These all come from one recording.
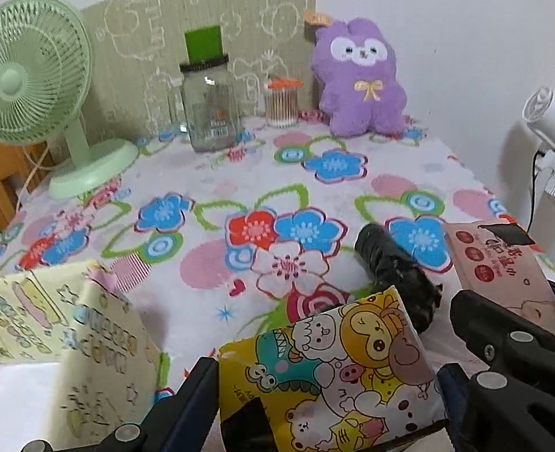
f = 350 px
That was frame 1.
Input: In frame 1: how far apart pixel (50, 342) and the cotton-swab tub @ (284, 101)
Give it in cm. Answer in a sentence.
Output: A string stretched from pixel (50, 342) to the cotton-swab tub @ (284, 101) would measure 47.4 centimetres.
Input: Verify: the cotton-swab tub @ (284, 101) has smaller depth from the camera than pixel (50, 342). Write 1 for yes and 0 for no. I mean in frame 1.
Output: 0
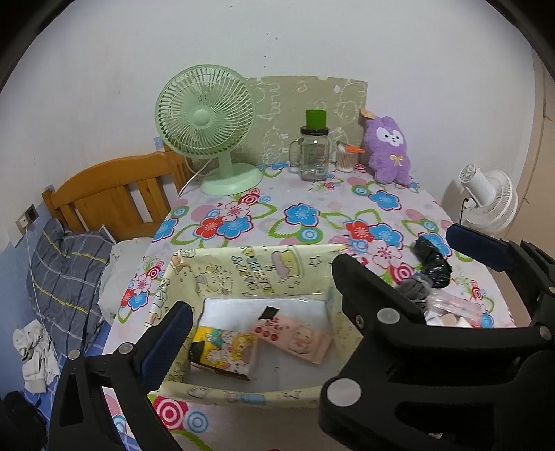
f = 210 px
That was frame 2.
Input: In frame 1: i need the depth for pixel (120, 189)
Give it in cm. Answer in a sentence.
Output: Relative to the camera, pixel (120, 189) sits at a depth of 47.4 centimetres.
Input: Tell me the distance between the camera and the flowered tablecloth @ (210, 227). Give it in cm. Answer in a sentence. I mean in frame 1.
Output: The flowered tablecloth @ (210, 227) has a depth from the camera of 36.2 centimetres.
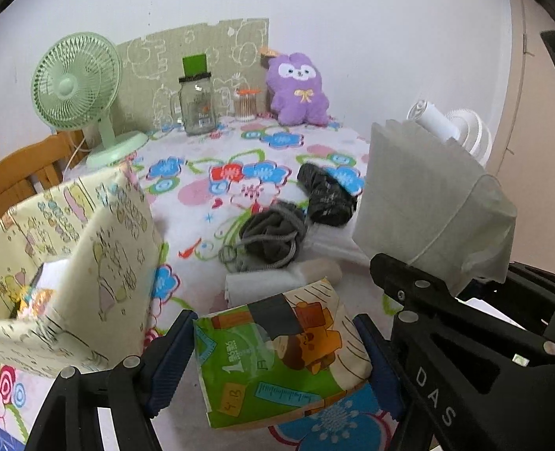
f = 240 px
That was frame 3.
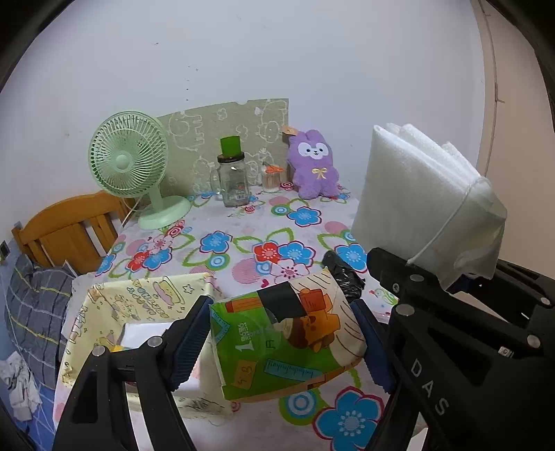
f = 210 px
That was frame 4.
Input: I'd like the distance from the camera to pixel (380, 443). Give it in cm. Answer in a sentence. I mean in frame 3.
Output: Pixel (380, 443) sits 9.6 centimetres from the camera.
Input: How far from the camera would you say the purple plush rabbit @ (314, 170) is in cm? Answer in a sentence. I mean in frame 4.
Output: The distance from the camera to the purple plush rabbit @ (314, 170) comes out to 56.5 centimetres.
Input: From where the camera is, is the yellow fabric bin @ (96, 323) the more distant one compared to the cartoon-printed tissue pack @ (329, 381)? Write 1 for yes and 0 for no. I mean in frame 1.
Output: 1
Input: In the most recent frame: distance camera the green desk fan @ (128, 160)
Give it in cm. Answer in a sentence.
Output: The depth of the green desk fan @ (128, 160) is 35.2 centimetres.
